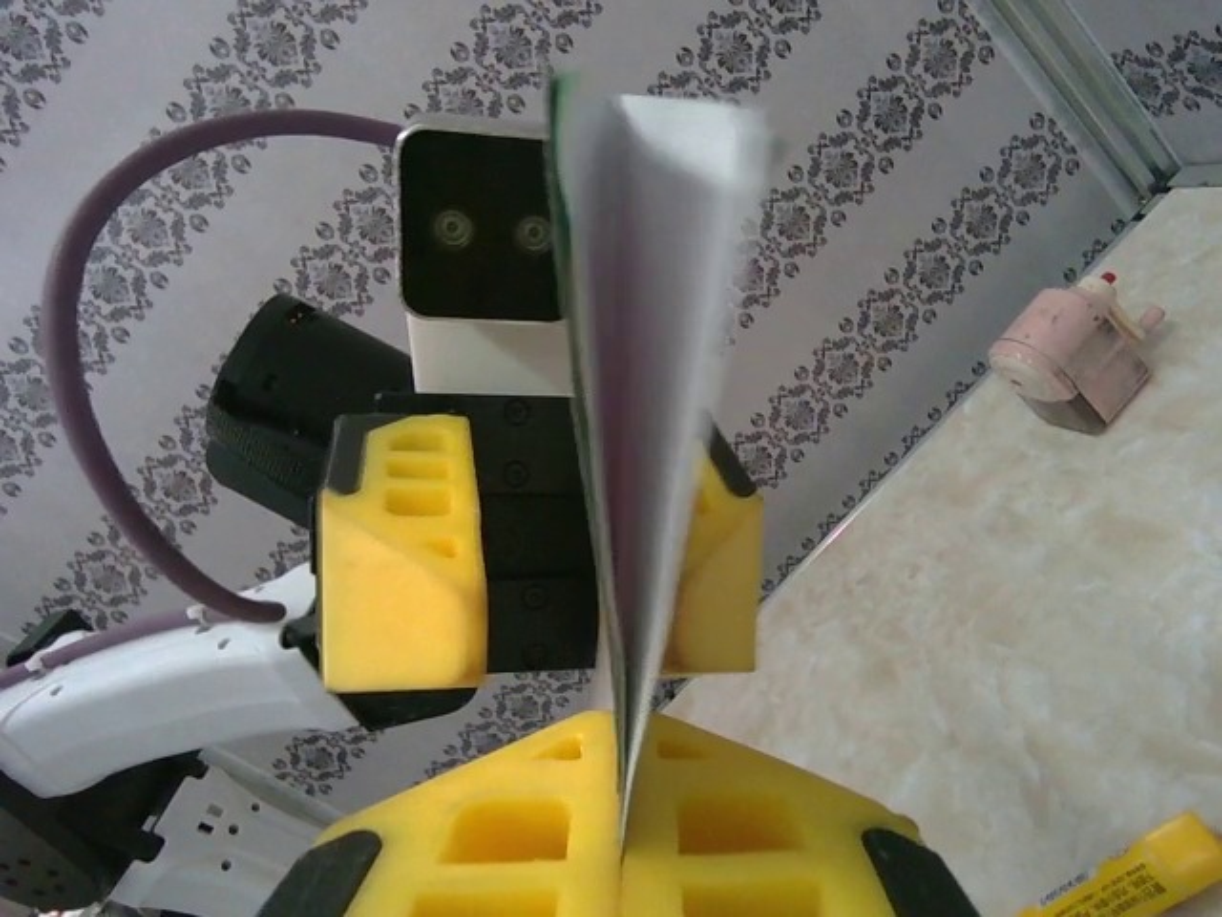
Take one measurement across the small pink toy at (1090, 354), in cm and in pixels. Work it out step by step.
True size ≈ 9.3 cm
Endpoints: (1031, 302), (1134, 392)
Size in pixels = √((1134 − 1031)² + (392 − 302)²) = 137 px
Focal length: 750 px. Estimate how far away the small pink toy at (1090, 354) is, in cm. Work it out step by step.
Depth = focal length × true size / size in pixels = 750 × 9.3 / 137 = 50.9 cm
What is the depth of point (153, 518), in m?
0.68
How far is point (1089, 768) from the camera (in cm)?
38.4
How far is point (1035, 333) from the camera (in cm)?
49.6
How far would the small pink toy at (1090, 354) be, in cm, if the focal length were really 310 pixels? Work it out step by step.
Depth = focal length × true size / size in pixels = 310 × 9.3 / 137 = 21.0 cm
